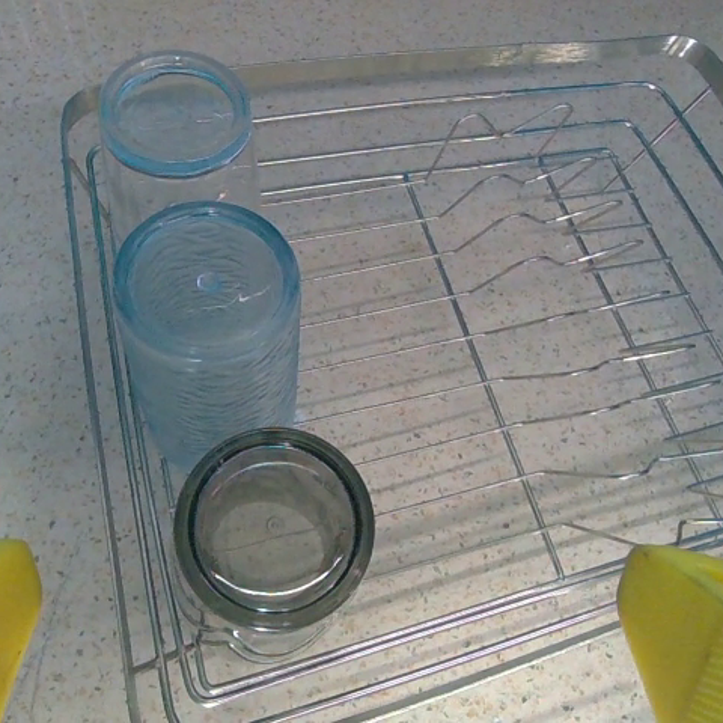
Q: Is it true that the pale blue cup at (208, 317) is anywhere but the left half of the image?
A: no
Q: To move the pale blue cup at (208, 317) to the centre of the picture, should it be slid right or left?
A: right
